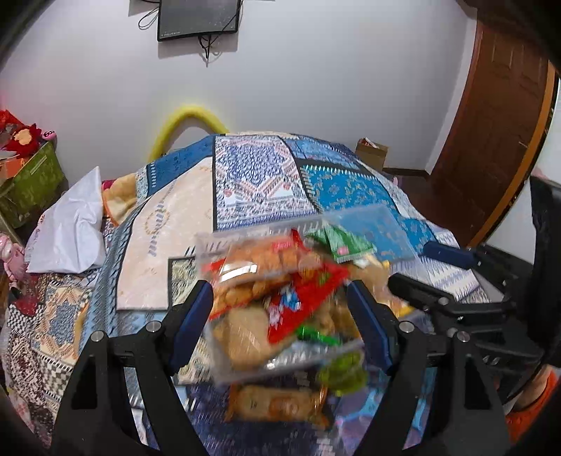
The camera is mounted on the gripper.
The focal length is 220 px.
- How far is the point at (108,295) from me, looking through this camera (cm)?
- 24.4 cm.
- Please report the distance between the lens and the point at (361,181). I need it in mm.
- 467 mm.
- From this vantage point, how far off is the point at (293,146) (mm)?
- 495 mm.
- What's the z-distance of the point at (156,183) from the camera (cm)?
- 46.4 cm.
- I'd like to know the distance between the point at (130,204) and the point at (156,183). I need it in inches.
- 4.8 in.
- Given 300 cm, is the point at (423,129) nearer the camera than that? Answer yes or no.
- Yes.
